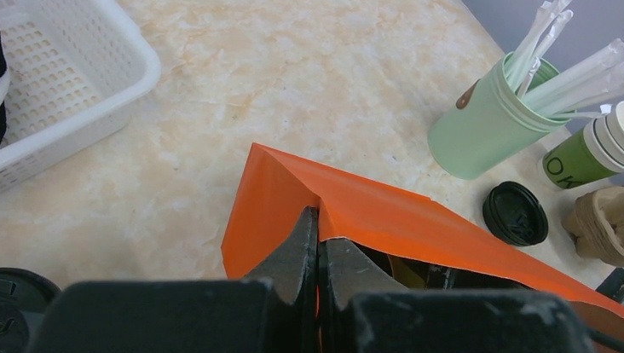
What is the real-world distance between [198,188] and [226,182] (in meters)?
0.032

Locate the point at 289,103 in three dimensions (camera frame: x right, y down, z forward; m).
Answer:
(-0.030, -0.100, 0.503)

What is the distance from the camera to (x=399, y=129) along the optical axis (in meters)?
0.542

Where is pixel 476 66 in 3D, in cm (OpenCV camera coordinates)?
(30.0, -20.2, 66.1)

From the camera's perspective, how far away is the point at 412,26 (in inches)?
25.72

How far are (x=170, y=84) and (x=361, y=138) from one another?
26.1 cm

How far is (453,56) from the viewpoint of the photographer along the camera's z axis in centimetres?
65.3

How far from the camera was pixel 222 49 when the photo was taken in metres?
0.509

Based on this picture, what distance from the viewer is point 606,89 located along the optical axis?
1.264 feet

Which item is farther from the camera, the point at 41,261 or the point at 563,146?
the point at 563,146

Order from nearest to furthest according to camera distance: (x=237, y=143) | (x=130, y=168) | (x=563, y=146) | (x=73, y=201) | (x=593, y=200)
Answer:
(x=73, y=201) → (x=130, y=168) → (x=237, y=143) → (x=593, y=200) → (x=563, y=146)

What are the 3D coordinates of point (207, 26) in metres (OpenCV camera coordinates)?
(-0.148, -0.213, 0.519)

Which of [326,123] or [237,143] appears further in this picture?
[326,123]

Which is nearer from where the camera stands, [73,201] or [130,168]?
[73,201]

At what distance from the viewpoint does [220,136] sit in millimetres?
452

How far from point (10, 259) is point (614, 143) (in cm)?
69.4

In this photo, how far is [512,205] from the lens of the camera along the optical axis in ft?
1.697

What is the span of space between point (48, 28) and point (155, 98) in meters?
0.149

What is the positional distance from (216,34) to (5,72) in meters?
0.257

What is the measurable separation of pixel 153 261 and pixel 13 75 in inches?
10.25

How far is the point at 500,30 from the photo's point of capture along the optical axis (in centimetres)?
76.1

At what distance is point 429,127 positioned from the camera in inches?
22.08

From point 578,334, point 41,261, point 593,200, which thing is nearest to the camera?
point 578,334
